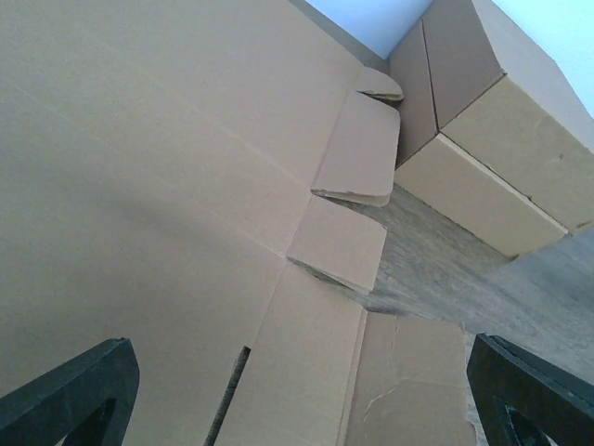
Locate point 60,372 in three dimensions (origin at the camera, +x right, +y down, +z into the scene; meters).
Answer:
(-0.049, 0.030, 0.073)

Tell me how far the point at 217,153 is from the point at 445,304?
0.212 meters

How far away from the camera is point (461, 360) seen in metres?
0.200

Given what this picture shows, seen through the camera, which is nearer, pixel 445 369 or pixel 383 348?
pixel 445 369

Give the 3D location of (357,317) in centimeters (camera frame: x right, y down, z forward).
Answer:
(3.6, 5.8, 23.2)

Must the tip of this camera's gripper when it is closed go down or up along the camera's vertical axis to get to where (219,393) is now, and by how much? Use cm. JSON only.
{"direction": "down", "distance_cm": 4.2}

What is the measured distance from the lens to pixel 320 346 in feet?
0.680

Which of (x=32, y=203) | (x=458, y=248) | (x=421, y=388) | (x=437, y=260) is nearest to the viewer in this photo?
(x=32, y=203)

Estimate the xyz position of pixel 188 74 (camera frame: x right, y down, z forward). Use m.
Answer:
(-0.081, -0.109, 0.261)

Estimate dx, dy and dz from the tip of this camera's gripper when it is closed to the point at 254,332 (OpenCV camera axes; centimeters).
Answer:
(-2.5, 2.1, 9.5)

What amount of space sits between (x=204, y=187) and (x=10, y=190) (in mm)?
93

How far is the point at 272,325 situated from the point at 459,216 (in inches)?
9.78

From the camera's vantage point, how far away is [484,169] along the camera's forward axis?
12.49 inches

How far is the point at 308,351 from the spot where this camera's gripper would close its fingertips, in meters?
0.112

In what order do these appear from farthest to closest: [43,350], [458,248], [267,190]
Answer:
[458,248] > [267,190] > [43,350]

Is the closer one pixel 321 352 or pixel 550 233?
pixel 321 352

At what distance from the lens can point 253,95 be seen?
11.38 inches

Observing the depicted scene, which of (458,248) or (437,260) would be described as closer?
(437,260)

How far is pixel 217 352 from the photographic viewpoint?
0.175 m

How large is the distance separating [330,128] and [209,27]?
133mm

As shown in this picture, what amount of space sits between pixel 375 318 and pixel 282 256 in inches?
2.85

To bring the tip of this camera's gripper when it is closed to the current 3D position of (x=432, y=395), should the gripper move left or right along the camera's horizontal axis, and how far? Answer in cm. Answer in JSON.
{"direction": "right", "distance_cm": 6.9}

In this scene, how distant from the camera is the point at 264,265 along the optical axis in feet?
0.705

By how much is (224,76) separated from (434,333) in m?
0.237

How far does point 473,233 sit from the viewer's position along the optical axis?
374mm

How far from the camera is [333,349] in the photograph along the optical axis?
21.1 centimetres

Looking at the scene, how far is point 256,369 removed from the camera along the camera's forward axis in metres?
0.181
